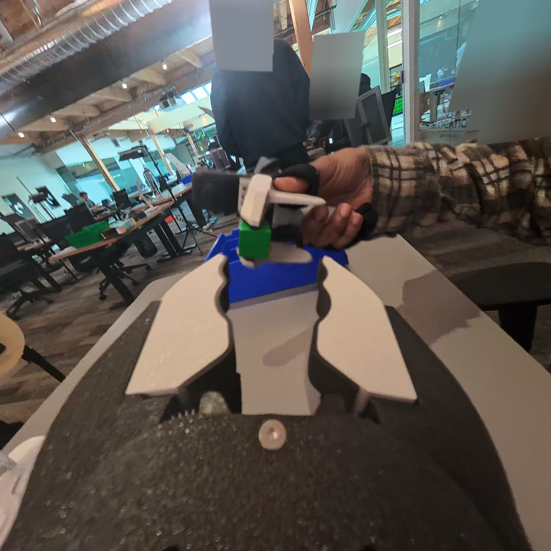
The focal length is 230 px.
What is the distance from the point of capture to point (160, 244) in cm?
423.1

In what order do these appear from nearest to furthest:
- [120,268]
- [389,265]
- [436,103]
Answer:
[389,265], [120,268], [436,103]

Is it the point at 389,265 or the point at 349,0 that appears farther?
the point at 349,0

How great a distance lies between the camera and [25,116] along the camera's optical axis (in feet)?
12.29

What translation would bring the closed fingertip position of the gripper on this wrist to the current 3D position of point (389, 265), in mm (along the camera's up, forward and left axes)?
(11, 321, -229)

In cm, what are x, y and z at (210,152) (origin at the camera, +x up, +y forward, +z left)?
(193.6, 364.8, 102.1)

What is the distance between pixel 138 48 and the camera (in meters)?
3.18

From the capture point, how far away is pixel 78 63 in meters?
3.23

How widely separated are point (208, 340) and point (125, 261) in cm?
458.9

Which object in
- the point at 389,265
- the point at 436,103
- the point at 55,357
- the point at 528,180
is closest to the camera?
the point at 528,180

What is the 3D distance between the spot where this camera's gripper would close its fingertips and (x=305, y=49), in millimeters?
4244

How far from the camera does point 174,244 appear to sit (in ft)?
11.05

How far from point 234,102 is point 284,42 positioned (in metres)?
0.35

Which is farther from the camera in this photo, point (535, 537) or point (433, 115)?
point (433, 115)

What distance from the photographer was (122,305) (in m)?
2.49

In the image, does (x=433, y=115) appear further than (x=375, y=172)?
Yes

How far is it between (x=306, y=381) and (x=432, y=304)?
0.22m

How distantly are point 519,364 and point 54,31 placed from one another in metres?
4.80

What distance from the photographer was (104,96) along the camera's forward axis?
4826 millimetres

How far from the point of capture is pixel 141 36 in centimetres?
307.1

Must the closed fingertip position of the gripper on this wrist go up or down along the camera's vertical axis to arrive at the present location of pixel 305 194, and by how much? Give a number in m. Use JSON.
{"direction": "up", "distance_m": 0.059}

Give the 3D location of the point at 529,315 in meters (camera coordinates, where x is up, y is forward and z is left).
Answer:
(-0.070, 0.405, -0.444)

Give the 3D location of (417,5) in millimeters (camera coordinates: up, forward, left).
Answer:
(3221, 2759, -1694)

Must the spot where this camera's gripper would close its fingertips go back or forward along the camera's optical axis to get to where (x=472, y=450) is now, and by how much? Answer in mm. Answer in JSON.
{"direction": "back", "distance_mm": 92}

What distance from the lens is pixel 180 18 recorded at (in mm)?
2983

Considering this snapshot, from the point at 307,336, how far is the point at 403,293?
17.7 centimetres

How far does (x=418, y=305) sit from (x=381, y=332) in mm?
335
